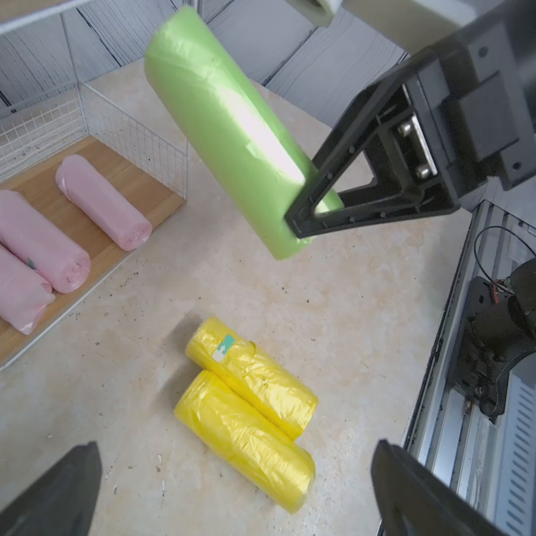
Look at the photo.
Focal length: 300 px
Q: What direction should the gripper shift laterally to get farther from the green roll near x=257, y=162?
(A) right
(B) left
A: B
Q: Would the yellow roll near x=236, y=432 remain out of reach after the fingertips travel 10in straight toward it?
(A) No
(B) Yes
A: A
Q: would the yellow roll near x=236, y=432 travel farther from the camera or closer to it on its way to the green roll near x=257, y=162?
(A) farther
(B) closer
A: B
